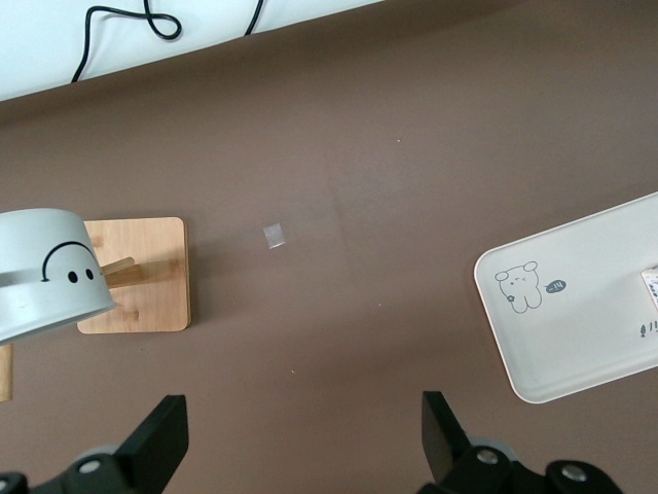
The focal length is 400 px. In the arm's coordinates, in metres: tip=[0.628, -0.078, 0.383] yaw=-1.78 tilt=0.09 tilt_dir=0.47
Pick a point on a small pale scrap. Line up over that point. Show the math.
Small pale scrap: pixel (272, 232)
Going straight down, the gripper lands at: (341, 290)
Error right in the image ≈ -0.095 m
Error up in the image ≈ 0.084 m
Image right, in the arm's axes = (cos(yaw), sin(yaw)) = (cos(-1.78), sin(-1.78)) = (-0.208, -0.978)
Image up, in the arm's axes = (-sin(yaw), cos(yaw)) = (0.978, -0.208)
Move = error right × image right + error up × image up = -0.095 × (-0.208, -0.978) + 0.084 × (0.978, -0.208) = (0.102, 0.075) m
Goal = tip + move = (0.628, -0.078) + (0.102, 0.075) = (0.730, -0.003) m
Distance to move = √(0.102² + 0.075²) = 0.127 m
Lined up to begin with (within 0.02 m)? 0.127 ≥ 0.02, so no
